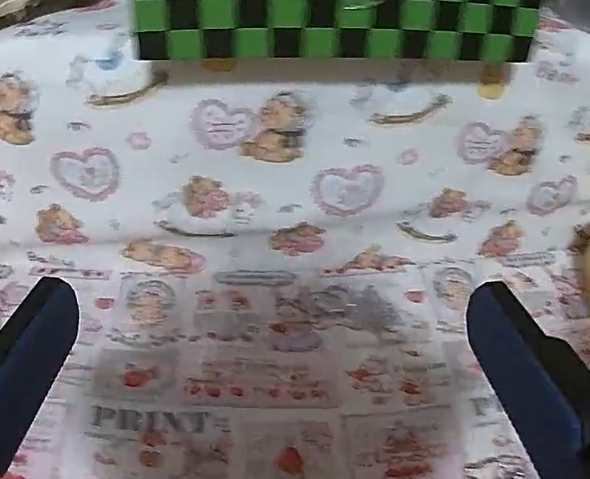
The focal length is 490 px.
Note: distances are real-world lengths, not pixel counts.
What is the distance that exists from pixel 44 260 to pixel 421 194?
0.221 metres

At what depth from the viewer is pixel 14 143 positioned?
21.5cm

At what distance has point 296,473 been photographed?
19.3cm

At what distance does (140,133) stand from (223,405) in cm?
13.1

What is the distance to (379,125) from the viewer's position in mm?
229

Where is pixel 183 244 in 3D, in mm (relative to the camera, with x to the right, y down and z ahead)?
(-61, 4, 270)

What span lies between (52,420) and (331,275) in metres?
0.171

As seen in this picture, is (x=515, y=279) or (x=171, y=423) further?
(x=515, y=279)

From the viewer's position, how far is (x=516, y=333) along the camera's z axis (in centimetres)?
9.3

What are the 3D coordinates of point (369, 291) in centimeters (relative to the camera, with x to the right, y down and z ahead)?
(4.3, 3.0, 28.0)

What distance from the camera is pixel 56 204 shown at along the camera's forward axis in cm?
24.0

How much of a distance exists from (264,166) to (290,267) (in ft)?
0.247

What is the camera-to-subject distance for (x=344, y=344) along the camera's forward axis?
0.250 metres

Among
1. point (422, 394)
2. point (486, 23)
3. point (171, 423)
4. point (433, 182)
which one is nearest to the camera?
point (486, 23)

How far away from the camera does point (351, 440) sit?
8.15 inches

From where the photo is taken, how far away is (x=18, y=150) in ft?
0.713

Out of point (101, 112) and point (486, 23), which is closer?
point (486, 23)

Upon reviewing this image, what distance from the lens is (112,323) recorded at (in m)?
0.249

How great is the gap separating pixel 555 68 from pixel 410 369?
0.559 feet

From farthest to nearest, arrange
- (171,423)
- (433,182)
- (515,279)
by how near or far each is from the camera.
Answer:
(515,279) → (433,182) → (171,423)

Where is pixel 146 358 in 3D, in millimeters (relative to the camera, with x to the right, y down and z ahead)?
(-72, 61, 233)

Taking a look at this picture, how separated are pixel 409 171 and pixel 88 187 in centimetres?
16.5
